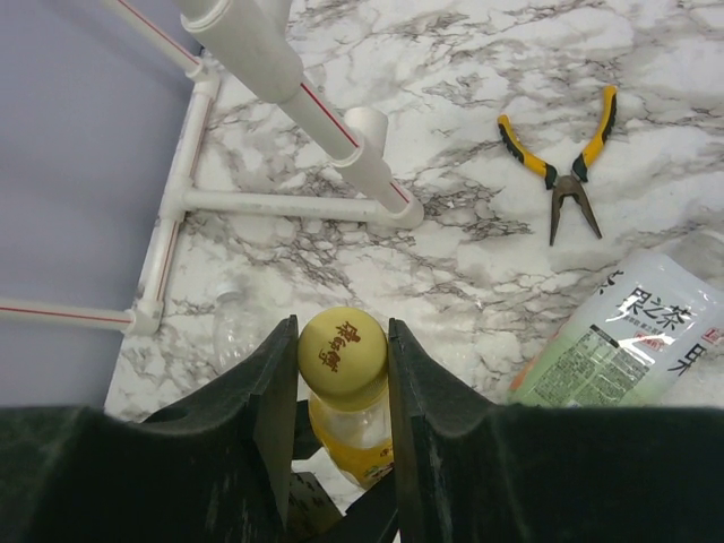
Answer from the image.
[request] In OpenGL-style texture coordinates with v = 0 at the bottom of the image, which has the greater v, the yellow-handled pliers at pixel (567, 186) or the yellow bottle at pixel (343, 342)?
[reply] the yellow-handled pliers
[request] To help someone find the yellow bottle at pixel (343, 342), should I tell them to look right of the yellow-handled pliers at pixel (567, 186) in the image?
[reply] no
[request] Viewing this image upside down (turned, not mirrored), which side of the yellow-handled pliers at pixel (567, 186) is the yellow bottle at pixel (343, 342) on, left or right?
[reply] right
[request] Suppose the lens is sharp at the distance of the yellow-handled pliers at pixel (567, 186). Is the yellow bottle at pixel (343, 342) blurry from being in front of the focus or behind the focus?
[reply] in front of the focus
